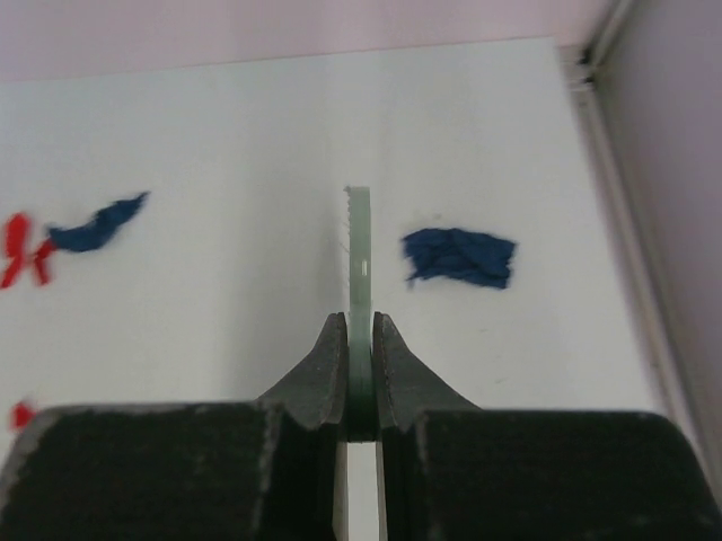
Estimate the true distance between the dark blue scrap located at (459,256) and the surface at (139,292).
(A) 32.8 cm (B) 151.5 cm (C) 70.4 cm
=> A
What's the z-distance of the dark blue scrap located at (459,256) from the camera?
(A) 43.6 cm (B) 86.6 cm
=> A
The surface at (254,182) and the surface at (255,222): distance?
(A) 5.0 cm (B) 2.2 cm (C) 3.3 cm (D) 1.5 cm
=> A
